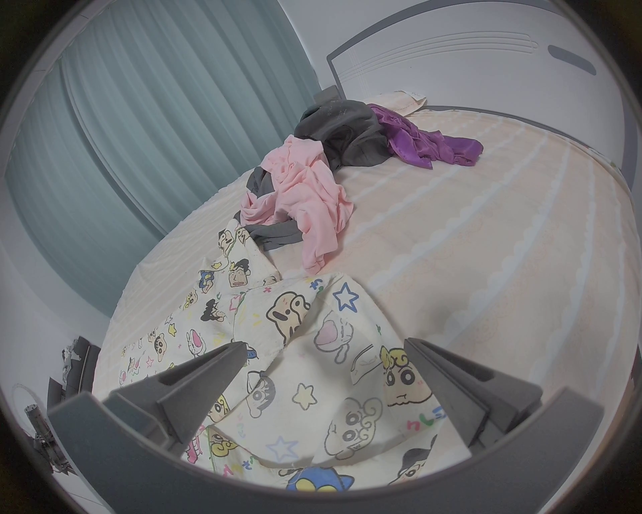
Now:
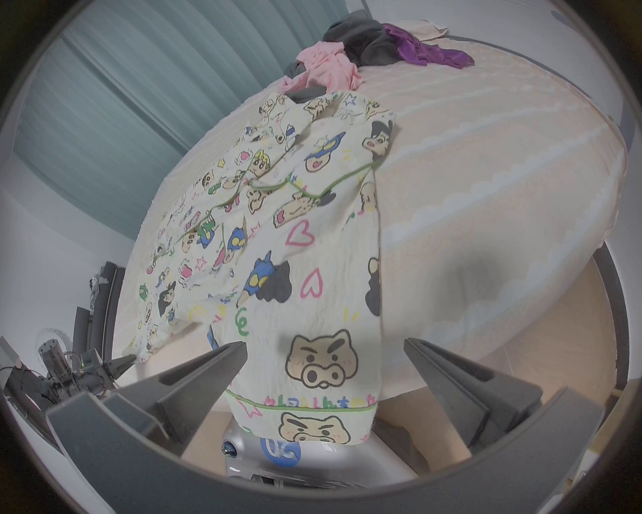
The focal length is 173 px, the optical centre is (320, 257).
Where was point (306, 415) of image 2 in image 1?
out of view
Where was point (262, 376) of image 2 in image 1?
out of view
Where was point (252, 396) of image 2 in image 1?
out of view
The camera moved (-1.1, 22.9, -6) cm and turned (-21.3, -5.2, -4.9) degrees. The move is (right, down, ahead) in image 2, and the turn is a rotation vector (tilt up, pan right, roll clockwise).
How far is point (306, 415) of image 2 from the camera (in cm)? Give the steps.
In image 1: out of view, so can't triangulate
Depth by eye ≈ 9.4 cm
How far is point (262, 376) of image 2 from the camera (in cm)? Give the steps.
In image 1: out of view, so can't triangulate
Depth by eye ≈ 11.1 cm
